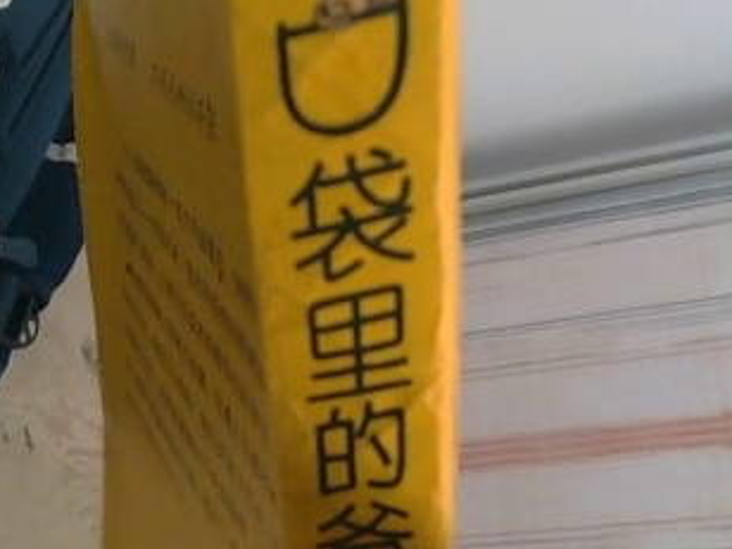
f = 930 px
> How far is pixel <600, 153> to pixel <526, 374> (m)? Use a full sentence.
The vector from pixel <600, 153> to pixel <526, 374> has a length of 0.242 m.
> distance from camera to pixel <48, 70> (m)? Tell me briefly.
The scene depth at pixel <48, 70> is 0.442 m.
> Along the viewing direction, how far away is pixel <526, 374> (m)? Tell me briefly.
Pixel <526, 374> has a depth from the camera of 0.839 m.
